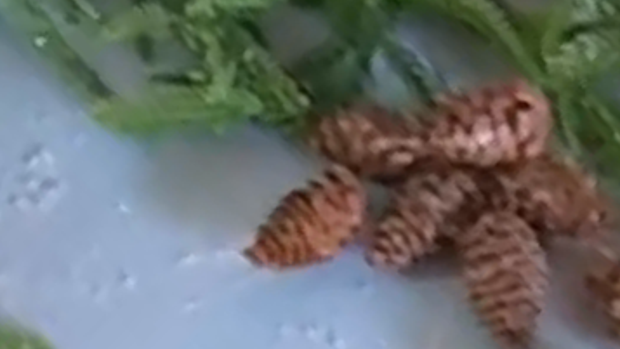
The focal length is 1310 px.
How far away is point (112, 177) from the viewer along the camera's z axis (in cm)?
37.7

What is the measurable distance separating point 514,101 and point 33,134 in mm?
141

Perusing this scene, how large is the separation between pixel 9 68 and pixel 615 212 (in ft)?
0.601

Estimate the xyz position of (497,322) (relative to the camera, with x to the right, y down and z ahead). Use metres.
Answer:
(0.049, 0.039, 0.343)

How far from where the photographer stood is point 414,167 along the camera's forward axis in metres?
0.364

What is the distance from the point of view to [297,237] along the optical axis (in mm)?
348

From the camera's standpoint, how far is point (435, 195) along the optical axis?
1.161 feet

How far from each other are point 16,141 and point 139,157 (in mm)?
36

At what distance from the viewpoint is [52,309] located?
13.82 inches

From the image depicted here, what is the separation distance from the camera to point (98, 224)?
0.368 metres

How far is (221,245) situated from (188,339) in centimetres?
3.0

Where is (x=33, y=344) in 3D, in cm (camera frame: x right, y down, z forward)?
(-7.3, 4.5, 34.3)

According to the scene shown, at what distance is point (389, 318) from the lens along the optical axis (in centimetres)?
35.7

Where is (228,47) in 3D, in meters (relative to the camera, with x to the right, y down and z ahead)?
(-0.023, -0.036, 0.377)

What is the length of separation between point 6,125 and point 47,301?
6.1 centimetres

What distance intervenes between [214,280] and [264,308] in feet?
0.055

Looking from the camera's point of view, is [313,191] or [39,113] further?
[39,113]

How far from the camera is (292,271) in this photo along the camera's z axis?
363 millimetres

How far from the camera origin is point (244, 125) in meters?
0.381
